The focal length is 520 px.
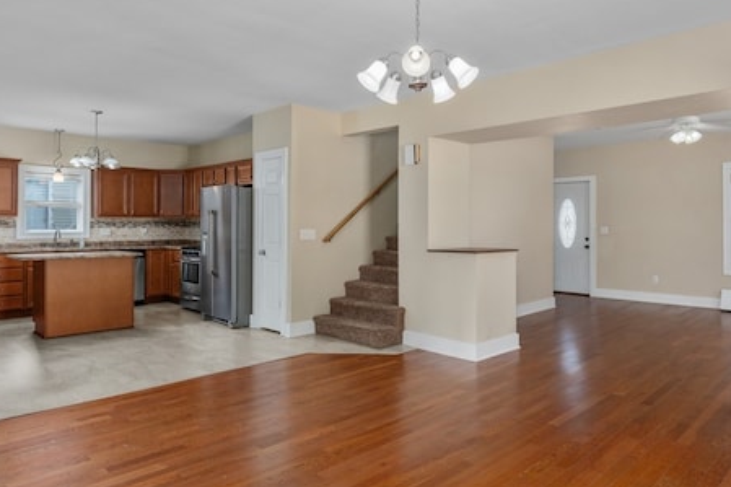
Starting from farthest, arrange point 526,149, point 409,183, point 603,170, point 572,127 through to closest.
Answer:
point 603,170, point 526,149, point 409,183, point 572,127

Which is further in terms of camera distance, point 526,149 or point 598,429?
point 526,149

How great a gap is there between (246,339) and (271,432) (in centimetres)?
269

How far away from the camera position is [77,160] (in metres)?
6.71

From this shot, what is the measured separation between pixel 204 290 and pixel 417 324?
123 inches

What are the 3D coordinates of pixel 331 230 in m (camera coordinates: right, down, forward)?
(-0.39, -0.17, 6.24)

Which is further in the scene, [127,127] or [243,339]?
[127,127]

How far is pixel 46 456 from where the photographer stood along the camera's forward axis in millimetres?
2994

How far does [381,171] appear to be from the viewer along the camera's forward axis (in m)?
6.71

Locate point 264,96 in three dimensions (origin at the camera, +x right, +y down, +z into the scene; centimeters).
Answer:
(-105, -156, 554)

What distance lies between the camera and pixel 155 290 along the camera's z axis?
8.54 m

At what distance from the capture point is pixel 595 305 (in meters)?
7.59

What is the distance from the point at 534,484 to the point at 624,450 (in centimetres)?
71

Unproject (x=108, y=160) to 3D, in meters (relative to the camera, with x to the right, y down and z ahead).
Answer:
(-3.37, -1.11, 7.12)

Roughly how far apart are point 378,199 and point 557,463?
4.44m

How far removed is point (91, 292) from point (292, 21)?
167 inches

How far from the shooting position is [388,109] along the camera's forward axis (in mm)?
5605

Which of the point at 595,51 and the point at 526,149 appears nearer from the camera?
the point at 595,51

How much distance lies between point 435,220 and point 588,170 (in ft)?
15.1

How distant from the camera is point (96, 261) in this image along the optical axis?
618cm

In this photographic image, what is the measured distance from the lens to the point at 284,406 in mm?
3683

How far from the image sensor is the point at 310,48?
3937 millimetres

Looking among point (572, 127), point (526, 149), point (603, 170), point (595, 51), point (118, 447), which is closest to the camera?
point (118, 447)
